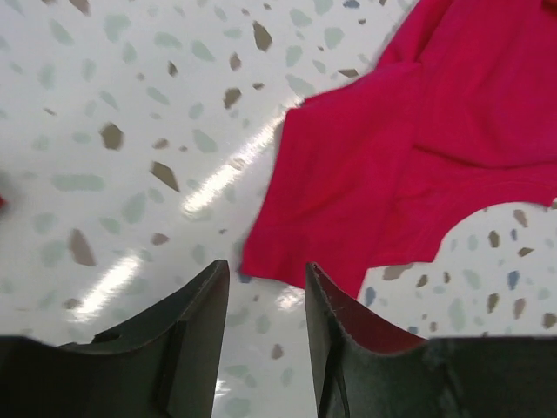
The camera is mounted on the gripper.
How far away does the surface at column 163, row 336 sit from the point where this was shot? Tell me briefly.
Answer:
Maybe 2.8 inches.
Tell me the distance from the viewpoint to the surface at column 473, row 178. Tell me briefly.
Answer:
Looks like 12.1 inches.
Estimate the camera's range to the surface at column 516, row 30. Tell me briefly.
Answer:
12.9 inches from the camera.
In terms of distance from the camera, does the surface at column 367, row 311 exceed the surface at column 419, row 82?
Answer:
No
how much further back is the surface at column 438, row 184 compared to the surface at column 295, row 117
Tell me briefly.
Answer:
by 1.6 inches
